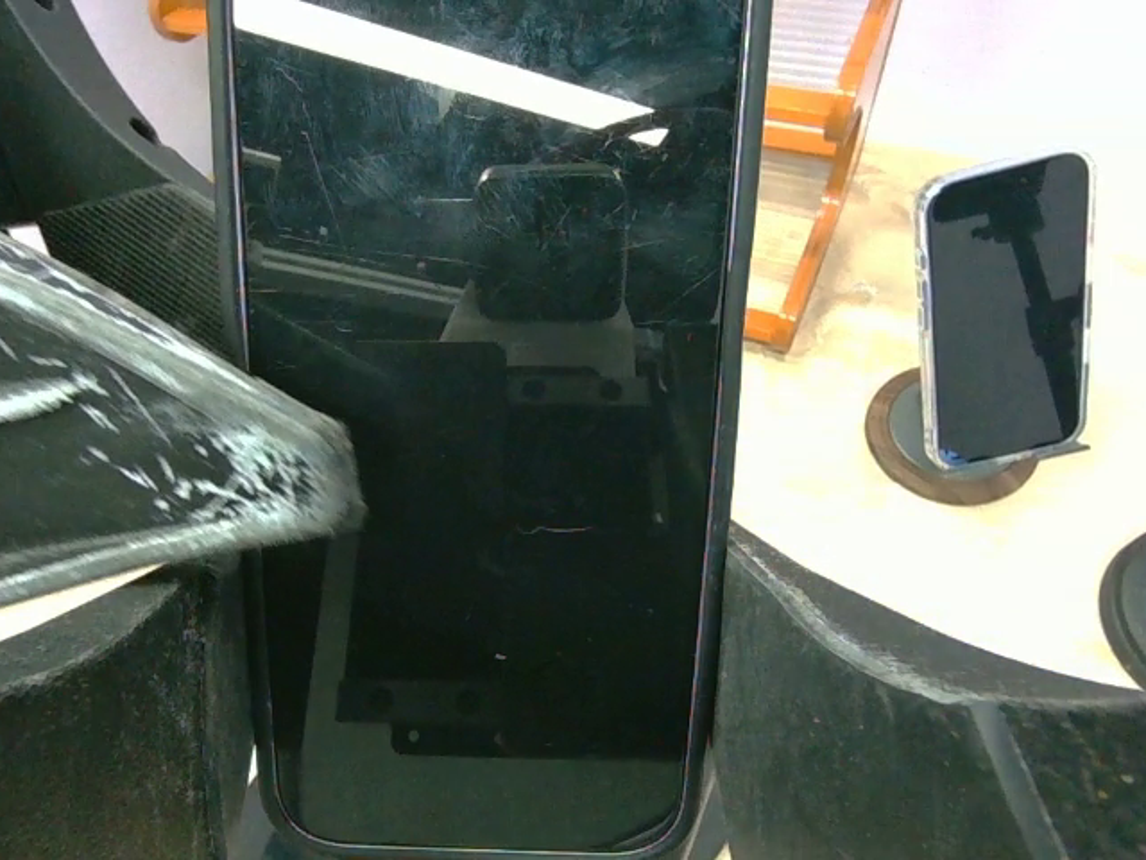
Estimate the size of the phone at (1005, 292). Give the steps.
Real span ≈ 14.9 cm
Edges: (1005, 162), (1005, 463)
Span in pixels = 463 − 162 = 301 px
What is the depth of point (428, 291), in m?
0.106
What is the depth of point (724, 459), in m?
0.112
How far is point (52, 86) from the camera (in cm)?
13.9
